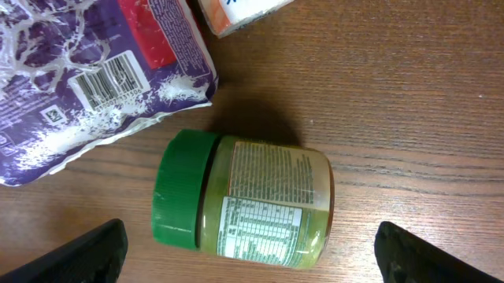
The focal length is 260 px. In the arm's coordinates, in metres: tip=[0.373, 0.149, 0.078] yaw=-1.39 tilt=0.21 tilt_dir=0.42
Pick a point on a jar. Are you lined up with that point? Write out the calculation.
Jar: pixel (244, 203)
Spot straight below the gripper: (252, 207)
Gap right in the picture ~ -0.004 m
Gap up in the picture ~ 0.002 m
Picture right, in the arm's axes = (cos(yaw), sin(yaw)) = (cos(-1.39), sin(-1.39)) = (0.180, -0.984)
Picture up, in the arm's axes = (-sin(yaw), cos(yaw)) = (0.984, 0.180)
Move = gap right * picture right + gap up * picture up = -0.004 * (0.180, -0.984) + 0.002 * (0.984, 0.180) = (0.001, 0.004) m
Target = tip + move = (0.373, 0.149) + (0.001, 0.004) = (0.374, 0.153) m
Distance to move = sqrt(0.001**2 + 0.004**2) = 0.004 m
Lined up (within 0.02 m)? 0.004 < 0.02, so yes
